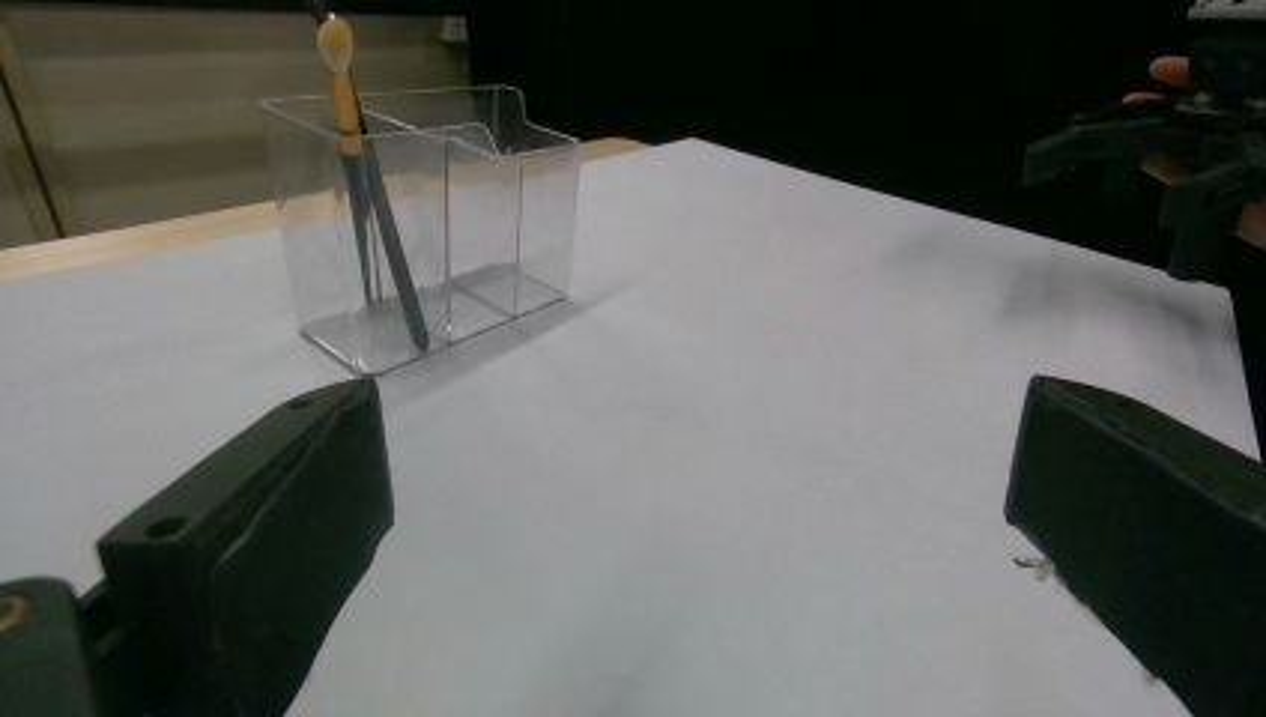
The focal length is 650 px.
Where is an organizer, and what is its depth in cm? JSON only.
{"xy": [410, 276], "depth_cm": 26.5}
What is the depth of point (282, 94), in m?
1.440
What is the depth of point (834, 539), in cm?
23.0
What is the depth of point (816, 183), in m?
0.626
